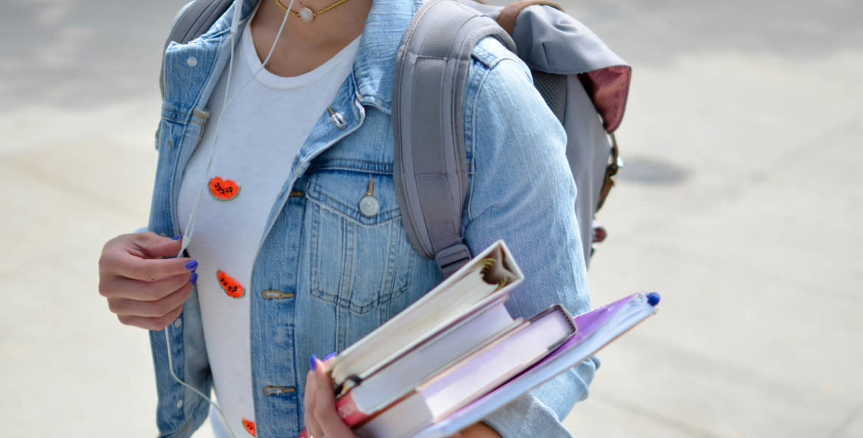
Q: distance camera the jacket chest pocket
Report lengths in cm. No need to be exact. Just the number.
A: 98
